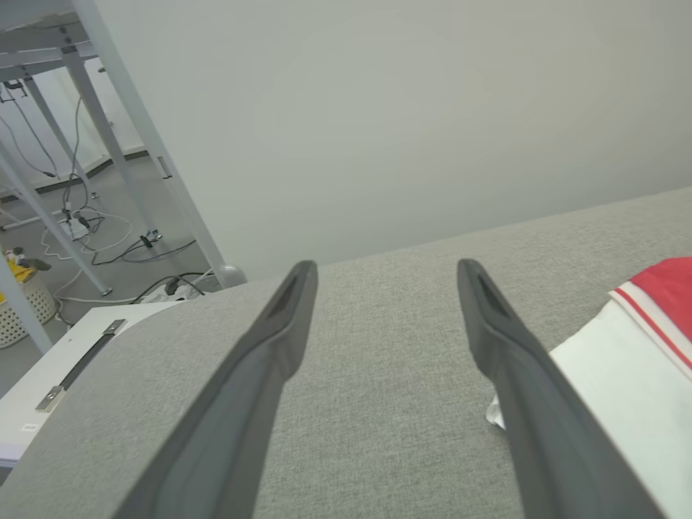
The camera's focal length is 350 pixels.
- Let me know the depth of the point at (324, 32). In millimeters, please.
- Looks like 438 millimeters.
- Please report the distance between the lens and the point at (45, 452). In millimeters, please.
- Approximately 277 millimeters.
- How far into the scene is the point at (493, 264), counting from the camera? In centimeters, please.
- About 30.3 centimeters.
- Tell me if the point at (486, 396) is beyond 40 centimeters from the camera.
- no
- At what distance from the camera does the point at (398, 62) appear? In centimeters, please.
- Estimated at 45.6 centimeters.
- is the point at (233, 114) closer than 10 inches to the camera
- no
